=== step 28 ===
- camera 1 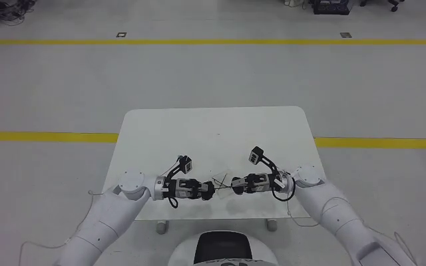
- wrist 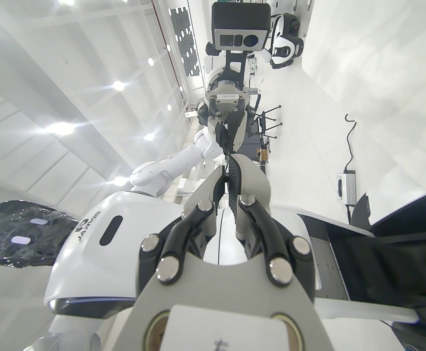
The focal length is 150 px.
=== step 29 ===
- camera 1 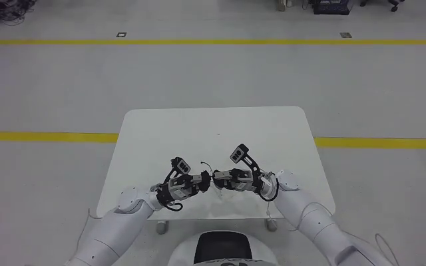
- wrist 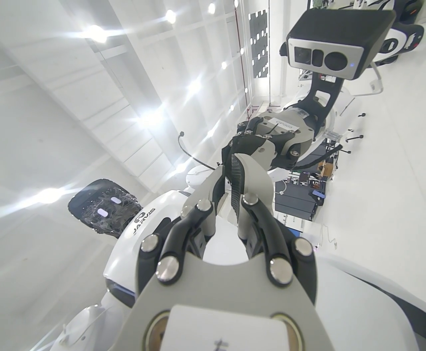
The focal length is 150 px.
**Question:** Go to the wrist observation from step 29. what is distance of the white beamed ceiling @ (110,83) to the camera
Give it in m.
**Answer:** Its depth is about 3.46 m.

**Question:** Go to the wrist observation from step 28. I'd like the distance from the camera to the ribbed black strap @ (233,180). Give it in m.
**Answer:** Depth: 0.11 m.

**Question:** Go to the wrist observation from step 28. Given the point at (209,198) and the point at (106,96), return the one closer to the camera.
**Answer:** The point at (209,198), it seems.

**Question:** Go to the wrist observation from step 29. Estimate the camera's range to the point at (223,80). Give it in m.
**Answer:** Its depth is about 6.21 m.

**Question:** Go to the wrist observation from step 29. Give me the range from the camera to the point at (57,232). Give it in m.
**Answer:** Looks like 2.98 m.

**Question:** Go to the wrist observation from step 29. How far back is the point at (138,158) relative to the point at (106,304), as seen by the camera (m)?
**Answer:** 3.98 m behind.

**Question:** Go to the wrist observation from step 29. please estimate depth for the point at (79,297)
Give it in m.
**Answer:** Roughly 3.53 m.

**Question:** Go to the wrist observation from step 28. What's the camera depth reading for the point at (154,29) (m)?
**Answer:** Maybe 5.58 m.

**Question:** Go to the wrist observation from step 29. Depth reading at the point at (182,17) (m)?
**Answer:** About 4.25 m.

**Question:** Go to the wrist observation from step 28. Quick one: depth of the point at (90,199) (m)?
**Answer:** Approximately 4.27 m.

